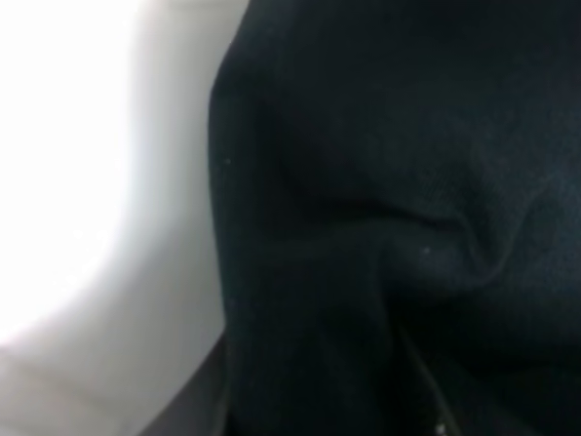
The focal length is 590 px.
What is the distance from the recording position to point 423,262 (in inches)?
5.13

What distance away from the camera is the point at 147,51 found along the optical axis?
0.135 m

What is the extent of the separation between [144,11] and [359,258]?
0.073m

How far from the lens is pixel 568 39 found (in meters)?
0.144

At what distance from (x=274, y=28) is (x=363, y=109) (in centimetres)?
2.9

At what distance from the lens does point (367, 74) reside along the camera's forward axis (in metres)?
0.139

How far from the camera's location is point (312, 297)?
123 mm

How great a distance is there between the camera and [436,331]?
130mm

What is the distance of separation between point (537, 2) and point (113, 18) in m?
0.100

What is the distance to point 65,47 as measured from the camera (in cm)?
12.8

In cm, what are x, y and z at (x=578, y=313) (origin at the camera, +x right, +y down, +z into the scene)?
(6.5, 2.2, 13.5)

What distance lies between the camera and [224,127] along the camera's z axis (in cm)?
13.6

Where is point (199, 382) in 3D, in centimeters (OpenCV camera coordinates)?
(-1.5, 2.6, 9.5)

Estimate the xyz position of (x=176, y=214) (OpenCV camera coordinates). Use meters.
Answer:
(-0.027, -0.001, 0.141)

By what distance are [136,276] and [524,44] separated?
107 mm

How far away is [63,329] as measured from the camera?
12.7cm
